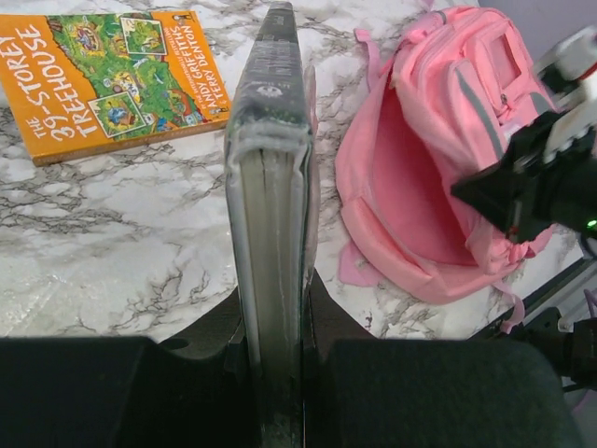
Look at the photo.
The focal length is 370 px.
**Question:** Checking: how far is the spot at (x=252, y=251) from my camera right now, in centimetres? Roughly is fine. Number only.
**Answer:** 7

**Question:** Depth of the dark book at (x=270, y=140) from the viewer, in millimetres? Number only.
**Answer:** 60

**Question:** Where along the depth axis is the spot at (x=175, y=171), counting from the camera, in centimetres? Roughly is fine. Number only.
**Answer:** 38

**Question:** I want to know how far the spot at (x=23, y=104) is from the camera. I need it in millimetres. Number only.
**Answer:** 314

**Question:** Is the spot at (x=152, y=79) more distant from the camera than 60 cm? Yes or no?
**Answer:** No

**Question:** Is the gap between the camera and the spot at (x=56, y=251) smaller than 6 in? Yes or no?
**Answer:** No

